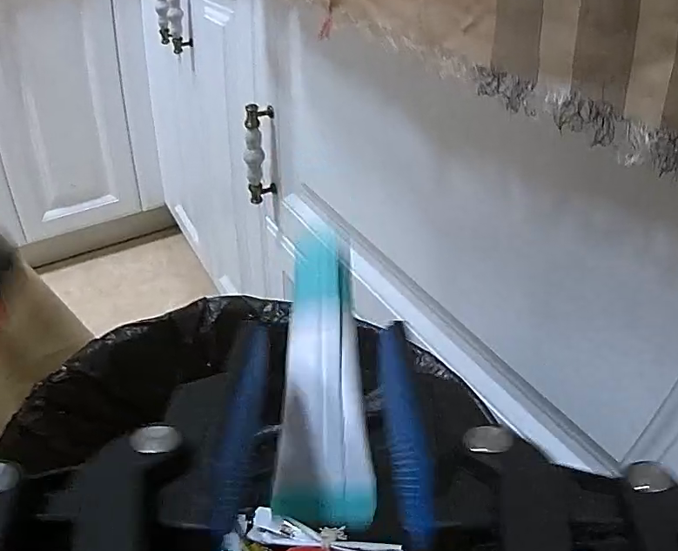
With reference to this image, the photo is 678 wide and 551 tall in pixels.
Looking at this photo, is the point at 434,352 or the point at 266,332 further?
the point at 434,352

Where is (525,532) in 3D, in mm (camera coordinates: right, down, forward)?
(25, 35, 64)

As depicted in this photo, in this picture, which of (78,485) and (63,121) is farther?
(63,121)

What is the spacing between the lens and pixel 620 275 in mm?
250

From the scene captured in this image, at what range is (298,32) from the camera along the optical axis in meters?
0.441

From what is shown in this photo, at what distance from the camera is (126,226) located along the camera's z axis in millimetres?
1229

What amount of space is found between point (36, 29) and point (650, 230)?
1.057 meters

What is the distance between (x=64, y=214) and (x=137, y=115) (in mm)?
290

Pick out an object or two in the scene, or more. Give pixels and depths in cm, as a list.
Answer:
- black-lined bin (114, 367): 30.9 cm

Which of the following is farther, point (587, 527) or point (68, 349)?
point (68, 349)

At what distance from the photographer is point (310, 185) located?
524 mm

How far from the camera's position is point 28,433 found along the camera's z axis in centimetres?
25.6

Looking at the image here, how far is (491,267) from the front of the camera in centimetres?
33.6

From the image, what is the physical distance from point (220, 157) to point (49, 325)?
441mm

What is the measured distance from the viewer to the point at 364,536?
301 mm

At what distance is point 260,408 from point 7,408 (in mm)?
262

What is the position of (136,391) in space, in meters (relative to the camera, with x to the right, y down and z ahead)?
(-0.129, 0.077, 0.323)

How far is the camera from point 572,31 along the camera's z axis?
172 millimetres
